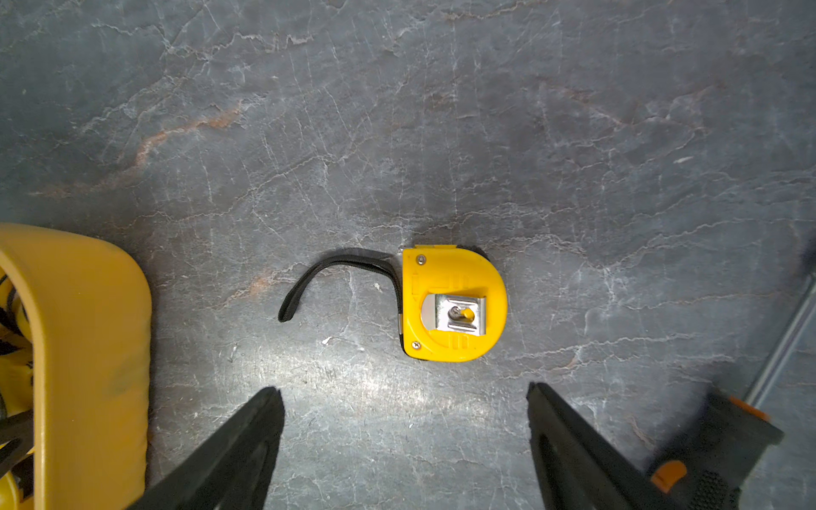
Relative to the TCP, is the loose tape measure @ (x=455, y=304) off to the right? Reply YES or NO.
YES
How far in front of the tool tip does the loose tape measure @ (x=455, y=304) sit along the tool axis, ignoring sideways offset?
6 cm
